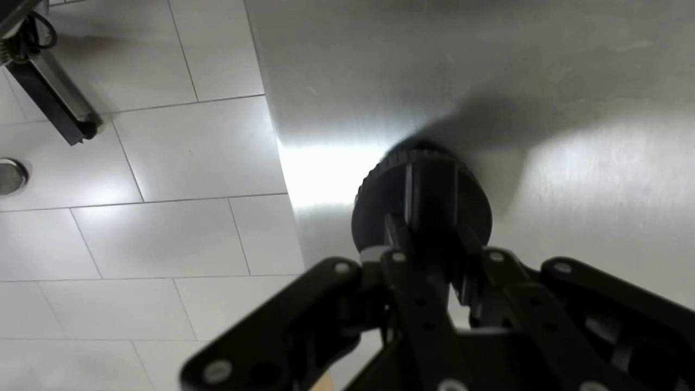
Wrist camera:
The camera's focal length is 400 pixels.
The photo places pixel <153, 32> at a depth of 4 ft.
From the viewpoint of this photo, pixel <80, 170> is 4 ft away.
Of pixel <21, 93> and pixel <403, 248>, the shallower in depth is pixel <403, 248>.
